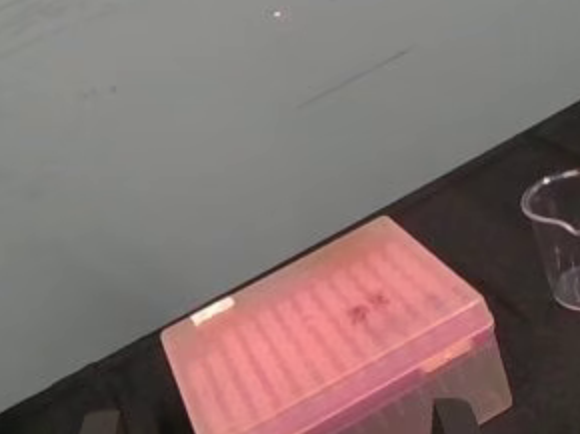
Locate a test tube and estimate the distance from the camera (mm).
I can't tell, because I don't see any test tube.
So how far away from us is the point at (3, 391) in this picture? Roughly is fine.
About 709 mm from the camera.
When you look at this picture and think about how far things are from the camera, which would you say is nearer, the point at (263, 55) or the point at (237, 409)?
The point at (237, 409).
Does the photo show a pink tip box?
Yes
